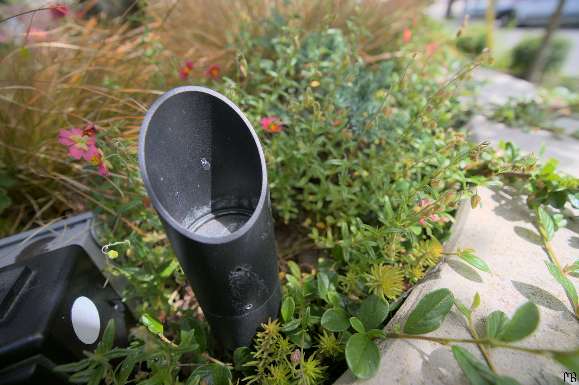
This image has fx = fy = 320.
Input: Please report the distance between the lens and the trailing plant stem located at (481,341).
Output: Estimated at 0.153 meters.
